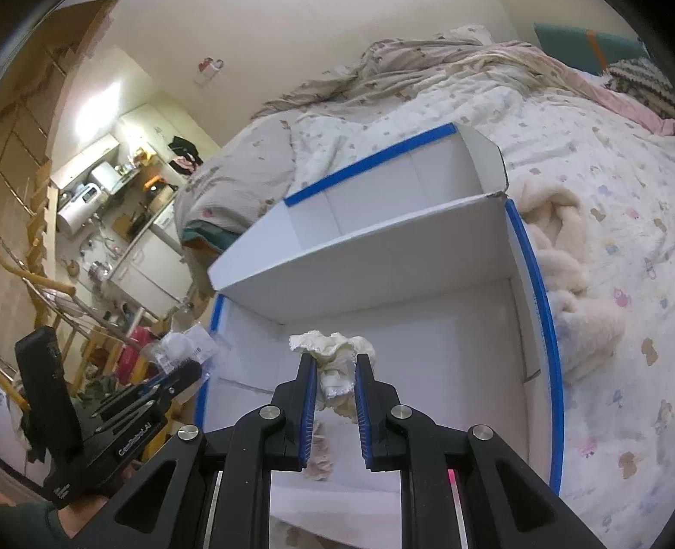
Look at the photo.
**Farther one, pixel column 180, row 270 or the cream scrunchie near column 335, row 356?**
Pixel column 180, row 270

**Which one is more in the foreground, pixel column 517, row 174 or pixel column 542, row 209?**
Pixel column 542, row 209

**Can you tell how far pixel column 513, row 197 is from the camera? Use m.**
0.267 meters

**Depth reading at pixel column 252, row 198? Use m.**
0.626 meters

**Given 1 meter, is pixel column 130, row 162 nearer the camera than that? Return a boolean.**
False

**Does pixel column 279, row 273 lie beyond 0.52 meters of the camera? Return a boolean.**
False

